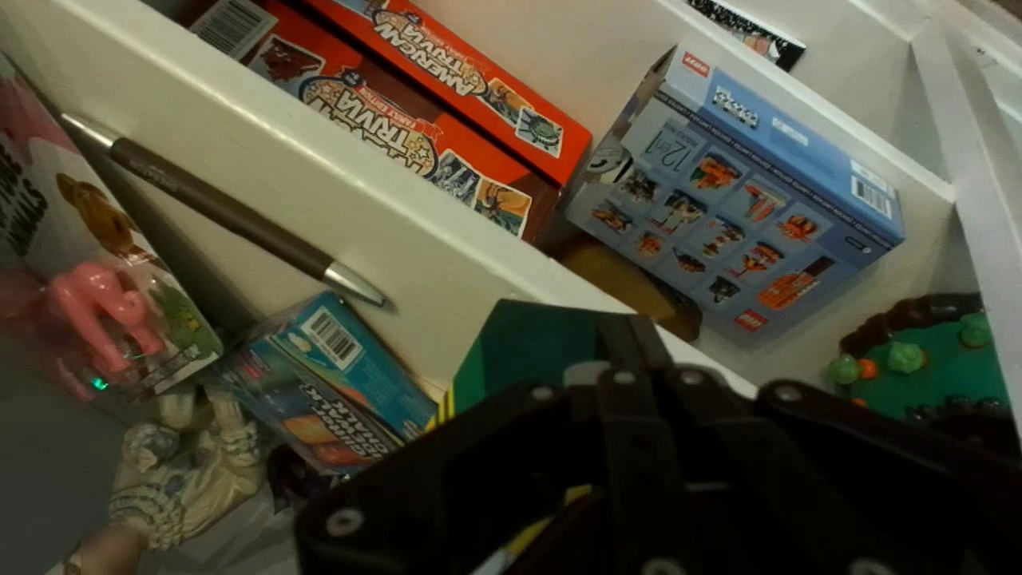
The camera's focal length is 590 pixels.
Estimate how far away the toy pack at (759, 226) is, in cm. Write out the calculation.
Real span ≈ 19.4 cm
Edge pixels: (614, 126), (842, 284)
Apparent span = √((842 − 614)² + (284 − 126)²) = 277 px
Depth = focal length × real span ÷ apparent span = 590 × 19.4 ÷ 277 = 41.3 cm
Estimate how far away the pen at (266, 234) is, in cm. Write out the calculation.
Real span ≈ 13.5 cm
Edge pixels: (61, 116), (385, 303)
Apparent span = √((385 − 61)² + (303 − 116)²) = 374 px
Depth = focal length × real span ÷ apparent span = 590 × 13.5 ÷ 374 = 21.3 cm
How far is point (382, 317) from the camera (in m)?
0.239
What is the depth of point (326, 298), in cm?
23.1
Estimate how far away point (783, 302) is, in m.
0.438
